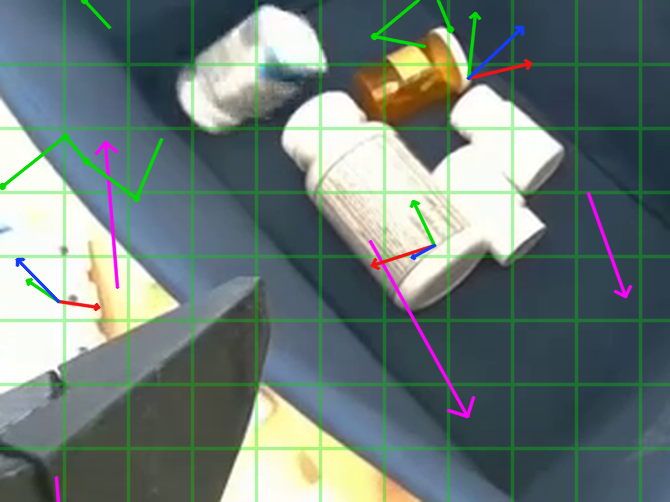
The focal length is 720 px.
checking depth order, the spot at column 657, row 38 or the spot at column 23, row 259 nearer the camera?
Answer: The spot at column 657, row 38 sits closer.
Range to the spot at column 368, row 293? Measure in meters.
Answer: 0.446m or so.
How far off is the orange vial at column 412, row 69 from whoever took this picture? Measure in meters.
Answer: Somewhere near 0.459m.
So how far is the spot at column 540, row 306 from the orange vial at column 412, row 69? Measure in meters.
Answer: Close to 0.172m.
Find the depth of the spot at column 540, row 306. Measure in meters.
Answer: The depth is 0.434m.
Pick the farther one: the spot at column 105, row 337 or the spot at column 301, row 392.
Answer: The spot at column 105, row 337, I'd say.
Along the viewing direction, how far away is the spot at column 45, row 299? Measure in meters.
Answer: I'd estimate 0.442m.
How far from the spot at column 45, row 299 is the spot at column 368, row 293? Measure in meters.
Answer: Estimated: 0.179m.
